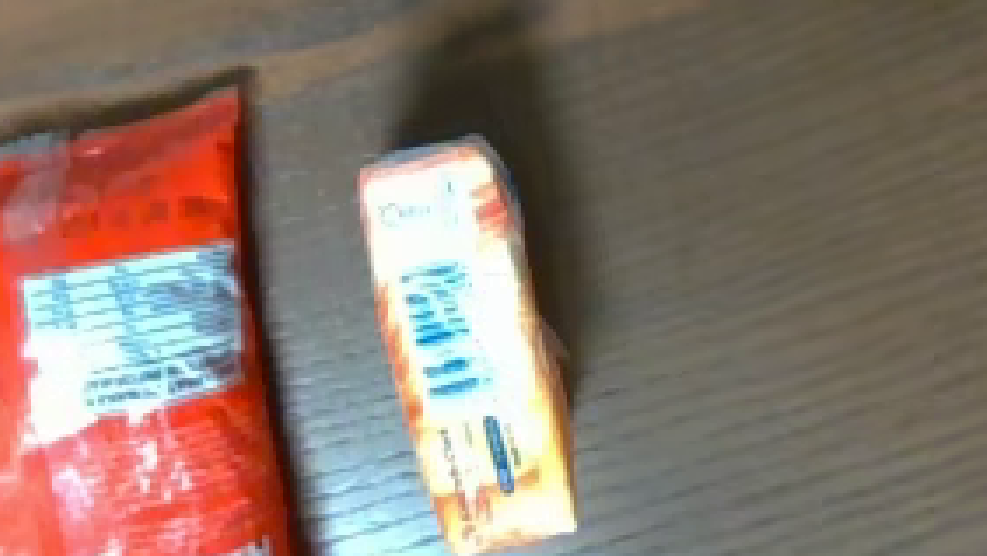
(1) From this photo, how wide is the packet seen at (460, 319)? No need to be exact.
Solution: Approx. 3 cm.
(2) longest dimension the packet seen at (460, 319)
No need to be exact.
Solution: Approx. 8 cm.
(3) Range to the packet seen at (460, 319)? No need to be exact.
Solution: Approx. 21 cm.
